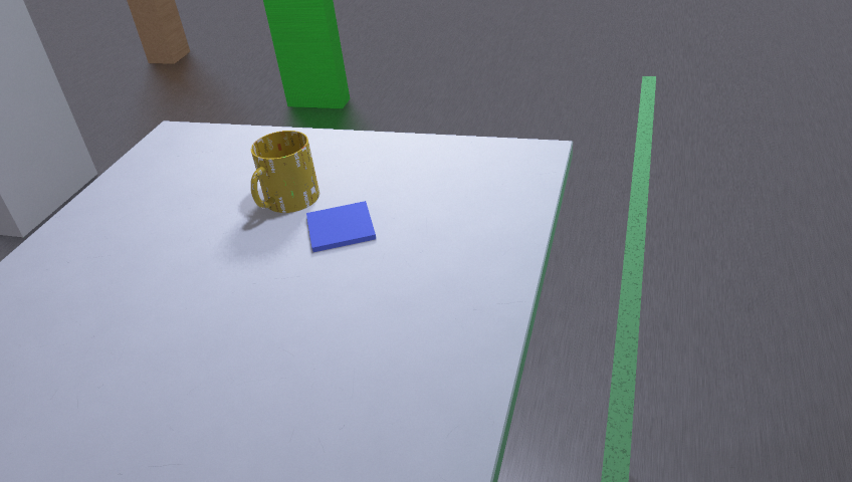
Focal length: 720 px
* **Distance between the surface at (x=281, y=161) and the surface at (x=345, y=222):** 0.127 m
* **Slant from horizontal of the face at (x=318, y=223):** 0 degrees
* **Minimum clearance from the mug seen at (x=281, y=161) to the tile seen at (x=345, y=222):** 0.025 m
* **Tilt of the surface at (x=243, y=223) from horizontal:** 0 degrees
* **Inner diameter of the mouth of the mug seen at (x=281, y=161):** 0.082 m
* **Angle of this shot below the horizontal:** 36 degrees
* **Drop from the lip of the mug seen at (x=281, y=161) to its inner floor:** 0.091 m
